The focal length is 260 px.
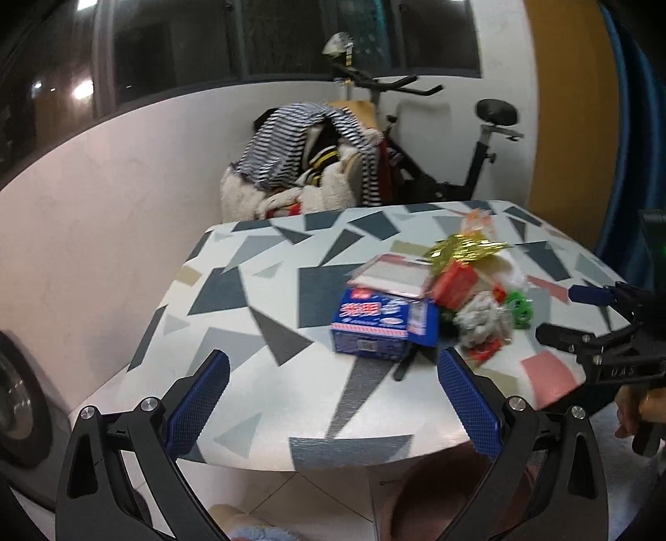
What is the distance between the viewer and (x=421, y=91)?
1.03 meters

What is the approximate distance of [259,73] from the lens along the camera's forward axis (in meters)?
1.12

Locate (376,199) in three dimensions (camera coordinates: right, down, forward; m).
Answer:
(0.159, -0.272, 0.870)

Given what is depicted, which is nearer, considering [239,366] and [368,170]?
[239,366]

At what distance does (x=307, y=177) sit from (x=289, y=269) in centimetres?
52.8

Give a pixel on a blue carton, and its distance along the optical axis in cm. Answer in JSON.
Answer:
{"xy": [383, 325], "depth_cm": 26.9}

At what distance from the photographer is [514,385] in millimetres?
215

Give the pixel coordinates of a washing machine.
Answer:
(16, 394)

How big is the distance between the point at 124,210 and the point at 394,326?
1.02 meters

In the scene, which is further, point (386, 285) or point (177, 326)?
point (177, 326)

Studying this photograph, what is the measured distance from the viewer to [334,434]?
8.36 inches

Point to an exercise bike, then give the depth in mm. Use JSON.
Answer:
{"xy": [476, 168], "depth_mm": 918}

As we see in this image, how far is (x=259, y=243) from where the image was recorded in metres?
0.55

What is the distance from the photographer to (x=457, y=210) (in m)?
0.60

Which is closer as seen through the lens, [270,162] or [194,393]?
[194,393]

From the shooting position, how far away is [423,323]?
0.27 meters

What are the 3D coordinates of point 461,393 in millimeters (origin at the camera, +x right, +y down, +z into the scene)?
(54, 49, 89)

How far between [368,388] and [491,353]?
153mm

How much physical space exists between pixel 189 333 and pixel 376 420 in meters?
0.29

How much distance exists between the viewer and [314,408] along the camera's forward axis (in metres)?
0.24
